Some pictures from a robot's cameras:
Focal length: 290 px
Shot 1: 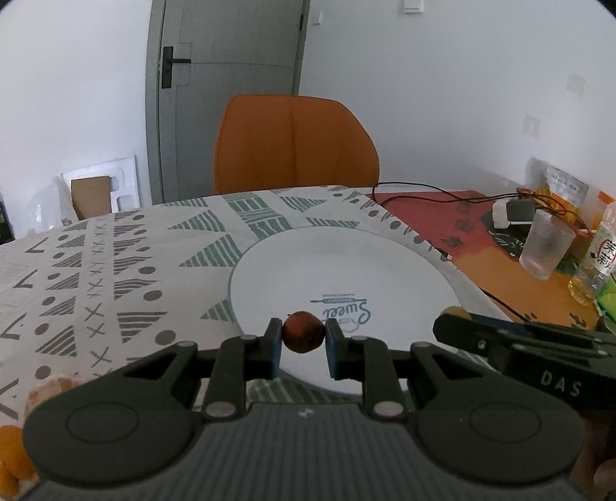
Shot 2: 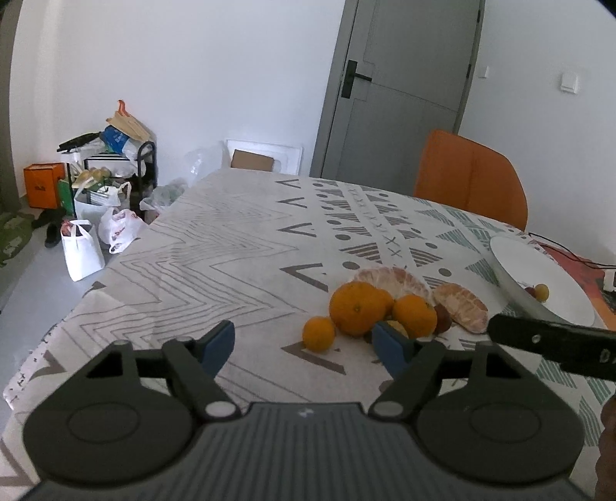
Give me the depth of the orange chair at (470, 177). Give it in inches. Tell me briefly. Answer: 31.1 in, roughly.
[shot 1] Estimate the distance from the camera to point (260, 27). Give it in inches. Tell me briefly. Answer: About 47.2 in.
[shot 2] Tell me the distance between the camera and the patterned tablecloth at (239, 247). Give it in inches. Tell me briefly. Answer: Around 11.2 in.
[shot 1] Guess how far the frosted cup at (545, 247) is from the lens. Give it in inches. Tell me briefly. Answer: Estimated at 14.3 in.
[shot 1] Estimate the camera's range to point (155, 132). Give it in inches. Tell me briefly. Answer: About 50.2 in from the camera.
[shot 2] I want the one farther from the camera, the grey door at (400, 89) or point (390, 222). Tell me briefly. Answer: The farther one is the grey door at (400, 89).
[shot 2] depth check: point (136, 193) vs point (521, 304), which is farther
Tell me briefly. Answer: Point (136, 193) sits farther back.
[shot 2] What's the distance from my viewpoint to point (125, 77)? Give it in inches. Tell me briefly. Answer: I'd estimate 50.3 in.
